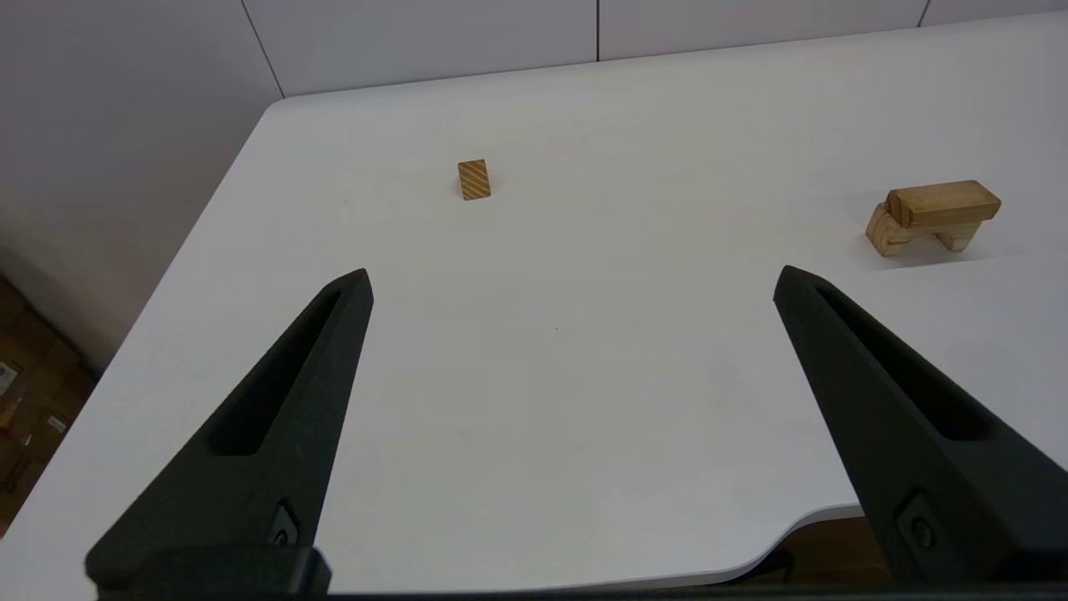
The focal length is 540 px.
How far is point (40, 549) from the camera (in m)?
0.291
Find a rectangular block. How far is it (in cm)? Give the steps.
Position in the image: (954, 203)
Edges: (941, 183), (946, 225)
Apparent size = √((946 − 941)² + (225 − 183)²) = 42 px
Real size ≈ 3.0 cm
Depth = focal length × real size / apparent size = 540 × 3.0 / 42 = 38.6 cm
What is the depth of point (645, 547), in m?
0.270
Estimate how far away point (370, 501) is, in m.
0.297
